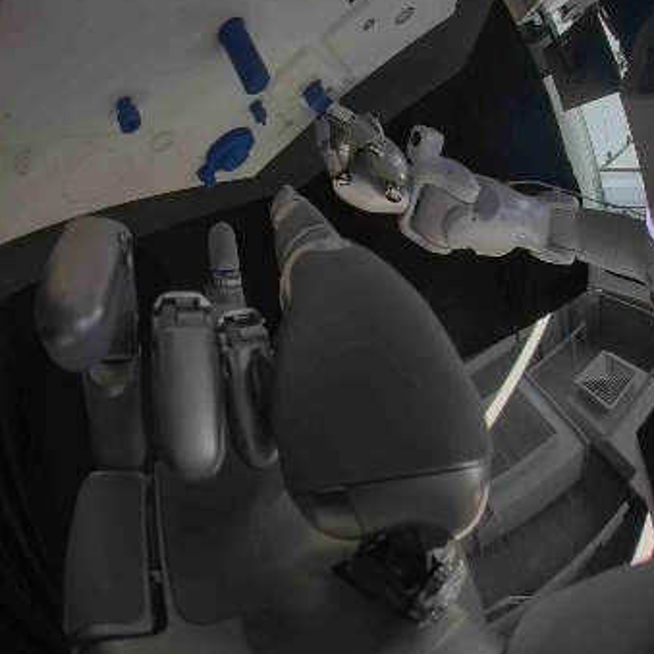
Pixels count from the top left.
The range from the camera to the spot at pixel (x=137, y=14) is six centimetres.
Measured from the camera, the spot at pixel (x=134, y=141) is fourteen centimetres away.
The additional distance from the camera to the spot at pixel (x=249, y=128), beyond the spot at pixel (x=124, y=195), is six centimetres.
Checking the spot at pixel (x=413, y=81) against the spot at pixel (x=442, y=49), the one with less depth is the spot at pixel (x=442, y=49).
